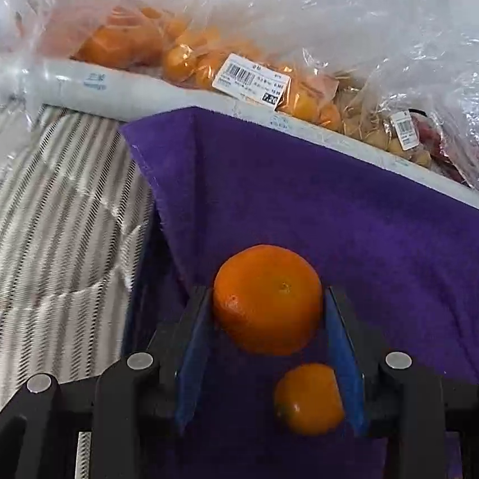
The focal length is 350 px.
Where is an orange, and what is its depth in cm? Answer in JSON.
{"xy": [268, 292], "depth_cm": 10.7}
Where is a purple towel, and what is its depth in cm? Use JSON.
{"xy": [430, 269], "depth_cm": 23.9}
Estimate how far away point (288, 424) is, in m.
0.12
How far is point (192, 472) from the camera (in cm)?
10.7
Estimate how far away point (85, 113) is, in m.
0.22
